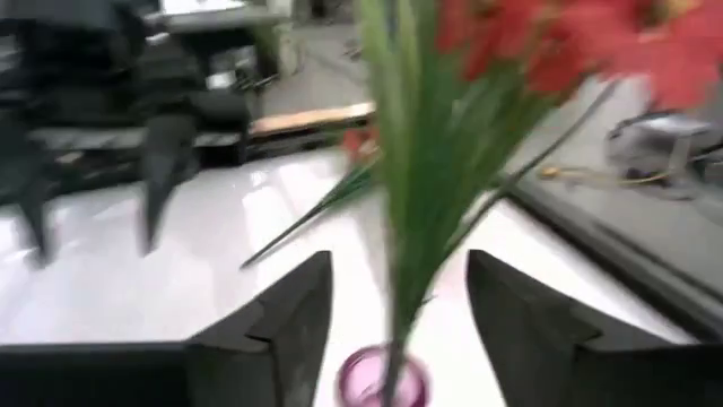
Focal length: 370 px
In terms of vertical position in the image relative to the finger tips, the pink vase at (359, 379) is further down.
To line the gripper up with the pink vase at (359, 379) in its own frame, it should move 1.3 centimeters left and 6.3 centimeters down.
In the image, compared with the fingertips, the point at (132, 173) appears higher.
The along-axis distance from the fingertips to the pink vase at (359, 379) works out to 1.8 centimeters.
